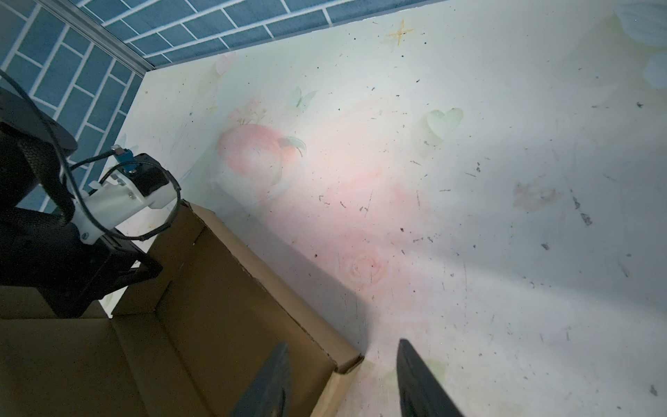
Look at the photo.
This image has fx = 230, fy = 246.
<question>Give me the side offset to the box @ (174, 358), measured from the fingertips.
A) left: 0.202m B) right: 0.202m</question>
<answer>A)</answer>
<question>Check: the yellow cross lies to the left of the end effector?
A) Yes B) No</question>
<answer>B)</answer>
<question>In the end effector frame, what up/down move lines me up with the box?
A) up: 0.187m B) down: 0.187m</question>
<answer>B)</answer>
<question>After going 0.05m forward, am I still short of the box?
A) No B) Yes</question>
<answer>B)</answer>
<question>Which direction, up or down in its own view, must the hand go to point right at the yellow cross?
A) up B) down</question>
<answer>A)</answer>
<question>Along the approach vector, what's the offset from the TCP to the yellow cross?
A) 0.453m B) 0.295m</question>
<answer>B)</answer>
